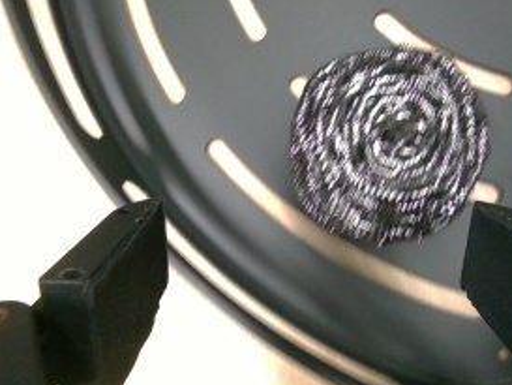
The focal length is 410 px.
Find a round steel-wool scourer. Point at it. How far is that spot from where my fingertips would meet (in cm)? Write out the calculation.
Where the fingertips would meet: pixel (307, 215), depth ≈ 11.2 cm
Round steel-wool scourer: pixel (391, 143), depth ≈ 11.6 cm
Forward = object depth − fingertip depth = 11.6 − 11.2 = 0.4 cm
Right of the fingertips ≈ 2.4 cm
Down from the fingertips ≈ -2.0 cm
Distance = √(forward² + right² + down²) = √(0.4² + 2.4² + (-2.0)²) = 3.1 cm
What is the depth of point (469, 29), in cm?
15.1
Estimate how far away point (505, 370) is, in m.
0.142
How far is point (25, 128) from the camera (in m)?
0.171
